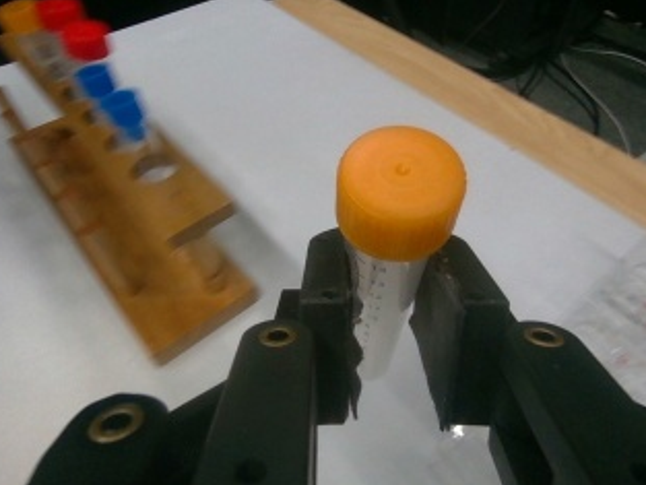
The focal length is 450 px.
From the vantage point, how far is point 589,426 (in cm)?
5.2

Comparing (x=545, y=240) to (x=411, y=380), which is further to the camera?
(x=545, y=240)

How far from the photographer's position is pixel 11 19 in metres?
0.255

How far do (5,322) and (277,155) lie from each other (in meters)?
0.211

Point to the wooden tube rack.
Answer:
(137, 215)

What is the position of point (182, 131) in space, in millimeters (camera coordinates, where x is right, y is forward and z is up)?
(-118, 383, 94)

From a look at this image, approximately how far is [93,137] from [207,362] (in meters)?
0.135

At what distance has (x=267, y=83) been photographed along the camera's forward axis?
0.426 m

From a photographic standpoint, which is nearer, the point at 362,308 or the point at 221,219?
the point at 362,308

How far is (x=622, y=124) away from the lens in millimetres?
1377

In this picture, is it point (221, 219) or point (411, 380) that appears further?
point (411, 380)

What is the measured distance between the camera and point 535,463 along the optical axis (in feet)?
0.213

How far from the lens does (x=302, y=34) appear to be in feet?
1.597

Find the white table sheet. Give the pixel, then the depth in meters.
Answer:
(244, 131), 0.382 meters

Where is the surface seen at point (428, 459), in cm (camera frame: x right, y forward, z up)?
(5.1, 21.5, -10.5)

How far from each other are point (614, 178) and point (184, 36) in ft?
1.459

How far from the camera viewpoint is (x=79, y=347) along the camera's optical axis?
0.845ft

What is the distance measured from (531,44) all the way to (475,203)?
1.420 m

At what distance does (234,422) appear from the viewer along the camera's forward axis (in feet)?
0.179

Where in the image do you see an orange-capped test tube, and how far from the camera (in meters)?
(395, 252), 0.060 meters
